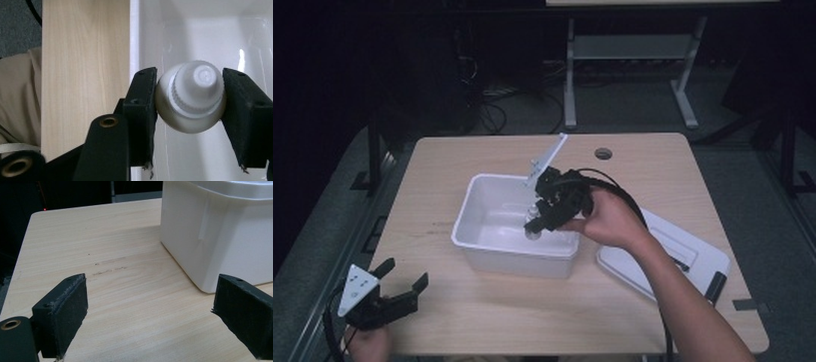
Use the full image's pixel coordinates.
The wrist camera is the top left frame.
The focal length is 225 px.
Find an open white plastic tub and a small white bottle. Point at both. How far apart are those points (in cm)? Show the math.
Open white plastic tub: at (257, 2), depth ≈ 27.6 cm
Small white bottle: at (192, 97), depth ≈ 8.2 cm
Difference across the image ≈ 13.9 cm
Depth difference = 27.6 − 8.2 = 19.4 cm
Distance = √(difference across the image² + depth difference²) = √(13.9² + 19.4²) = 23.9 cm
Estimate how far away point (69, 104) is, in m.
0.29
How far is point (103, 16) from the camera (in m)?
0.33
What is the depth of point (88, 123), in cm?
27.8
